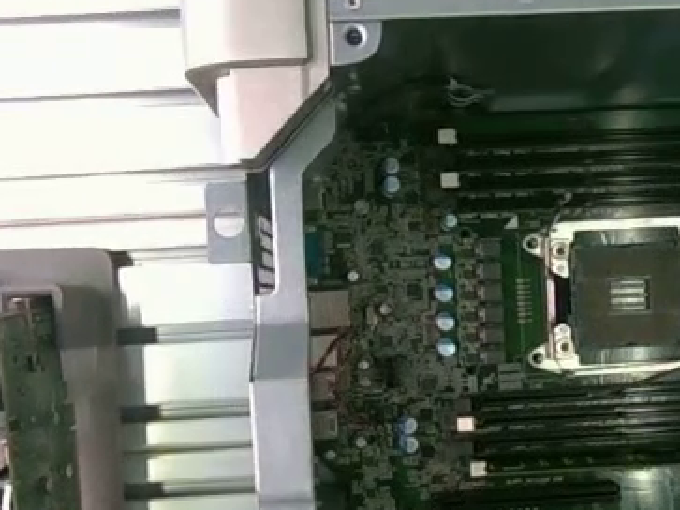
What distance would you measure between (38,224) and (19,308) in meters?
0.078

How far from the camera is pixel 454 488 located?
0.349m

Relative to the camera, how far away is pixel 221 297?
0.378 m

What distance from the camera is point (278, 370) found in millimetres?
209

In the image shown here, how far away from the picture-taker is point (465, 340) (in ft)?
1.161

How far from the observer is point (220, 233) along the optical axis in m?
0.227

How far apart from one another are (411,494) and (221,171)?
186 millimetres

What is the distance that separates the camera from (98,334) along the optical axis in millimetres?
372

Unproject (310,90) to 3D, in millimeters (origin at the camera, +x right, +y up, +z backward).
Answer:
(-8, 46, -216)

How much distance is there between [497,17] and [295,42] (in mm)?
59

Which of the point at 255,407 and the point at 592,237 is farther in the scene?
the point at 592,237

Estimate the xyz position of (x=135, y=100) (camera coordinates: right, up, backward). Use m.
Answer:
(-0.102, 0.076, -0.386)

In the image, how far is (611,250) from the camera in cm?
35.3

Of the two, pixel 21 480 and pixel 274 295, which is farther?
pixel 21 480

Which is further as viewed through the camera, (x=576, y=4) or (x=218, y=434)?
(x=218, y=434)

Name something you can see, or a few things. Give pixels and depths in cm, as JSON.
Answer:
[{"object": "motherboard", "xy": [630, 349], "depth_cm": 35.0}, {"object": "gpu", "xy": [36, 479], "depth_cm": 30.9}]

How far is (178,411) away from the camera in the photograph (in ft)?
1.231

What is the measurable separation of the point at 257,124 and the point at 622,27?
119mm
